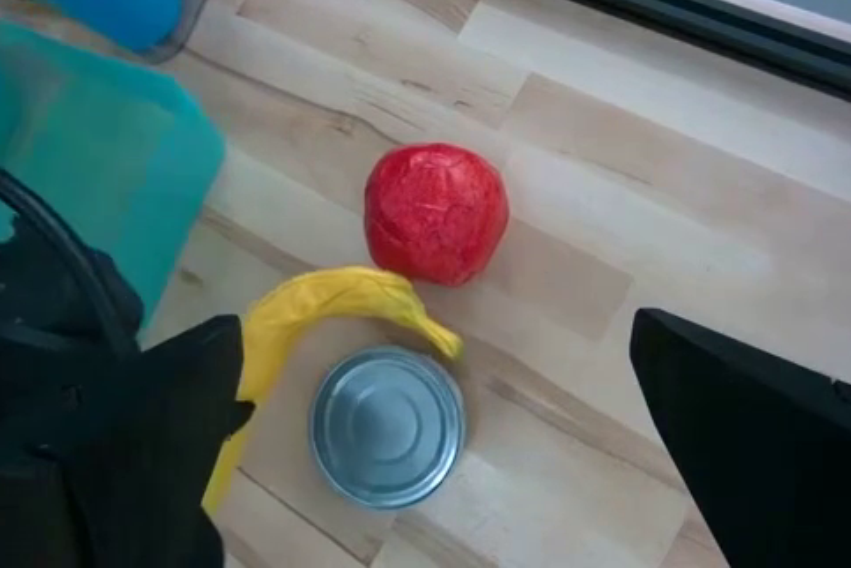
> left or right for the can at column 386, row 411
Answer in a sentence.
Horizontally, the can at column 386, row 411 is offset from the gripper to the left.
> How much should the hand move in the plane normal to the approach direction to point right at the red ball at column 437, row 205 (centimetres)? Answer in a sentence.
In the end effector's frame, pointing the fingers straight at the red ball at column 437, row 205 calls for a shift of 1.0 cm to the right and 2.2 cm down.
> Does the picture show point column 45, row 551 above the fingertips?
No.
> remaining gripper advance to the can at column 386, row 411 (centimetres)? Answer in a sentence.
Ignoring sideways offset, the can at column 386, row 411 is ahead of the fingertips along the gripper's pointing direction by 16.6 cm.
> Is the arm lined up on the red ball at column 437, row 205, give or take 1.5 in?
yes
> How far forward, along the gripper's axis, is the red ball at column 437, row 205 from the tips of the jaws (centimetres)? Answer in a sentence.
The approach depth from the fingertips to the red ball at column 437, row 205 is about 17.4 cm.
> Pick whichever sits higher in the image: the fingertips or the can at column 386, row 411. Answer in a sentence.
The fingertips are higher in the image.
